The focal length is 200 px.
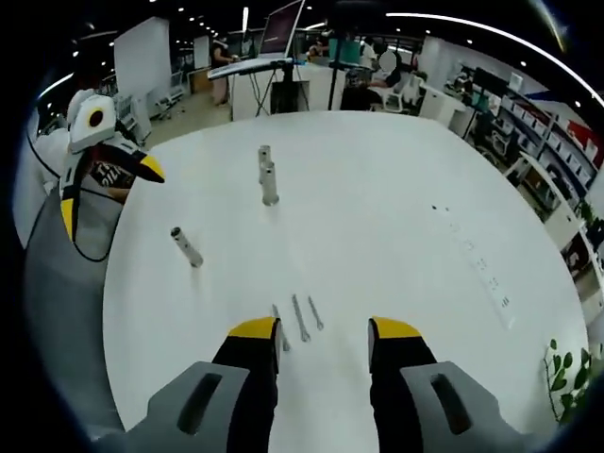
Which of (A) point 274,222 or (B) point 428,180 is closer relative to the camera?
(A) point 274,222

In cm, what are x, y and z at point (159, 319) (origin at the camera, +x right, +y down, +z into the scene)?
(-18.5, 10.6, 16.7)

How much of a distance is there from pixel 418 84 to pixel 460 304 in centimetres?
383.2

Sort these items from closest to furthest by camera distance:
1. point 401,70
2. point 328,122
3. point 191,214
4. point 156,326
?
point 156,326 → point 191,214 → point 328,122 → point 401,70

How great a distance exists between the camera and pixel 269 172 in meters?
0.249

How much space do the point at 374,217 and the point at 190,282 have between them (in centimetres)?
27.0

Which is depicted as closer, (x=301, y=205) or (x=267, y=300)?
(x=267, y=300)

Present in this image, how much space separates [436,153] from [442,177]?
14.8 cm

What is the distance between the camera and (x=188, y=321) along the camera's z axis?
0.174 metres

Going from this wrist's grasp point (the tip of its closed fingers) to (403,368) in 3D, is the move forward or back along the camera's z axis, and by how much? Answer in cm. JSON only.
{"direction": "back", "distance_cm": 6.8}

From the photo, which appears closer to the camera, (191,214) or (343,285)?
(343,285)

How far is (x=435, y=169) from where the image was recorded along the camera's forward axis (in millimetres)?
413

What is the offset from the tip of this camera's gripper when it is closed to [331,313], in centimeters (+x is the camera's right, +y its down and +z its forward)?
(1.4, 2.7, 7.4)

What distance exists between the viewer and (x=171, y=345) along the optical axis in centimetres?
15.2

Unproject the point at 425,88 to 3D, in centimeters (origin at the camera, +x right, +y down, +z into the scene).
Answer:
(191.4, -247.3, 240.4)

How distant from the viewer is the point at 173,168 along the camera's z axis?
0.347 metres

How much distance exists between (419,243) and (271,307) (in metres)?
0.222

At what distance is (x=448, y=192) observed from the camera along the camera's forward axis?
0.357 metres

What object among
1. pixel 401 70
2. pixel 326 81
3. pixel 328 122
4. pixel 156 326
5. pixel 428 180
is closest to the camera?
pixel 156 326

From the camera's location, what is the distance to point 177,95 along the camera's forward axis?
9.816ft

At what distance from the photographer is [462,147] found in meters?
0.574

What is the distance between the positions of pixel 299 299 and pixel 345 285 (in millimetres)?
55

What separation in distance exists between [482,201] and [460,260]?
25.0 cm

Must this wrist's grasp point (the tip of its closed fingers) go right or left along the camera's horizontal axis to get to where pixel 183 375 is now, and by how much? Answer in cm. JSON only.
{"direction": "left", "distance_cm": 5.2}

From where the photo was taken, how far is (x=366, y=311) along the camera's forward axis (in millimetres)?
202

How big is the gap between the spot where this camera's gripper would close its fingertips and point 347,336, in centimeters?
8.1

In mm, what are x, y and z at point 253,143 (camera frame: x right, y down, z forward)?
(-140, -198, 410)
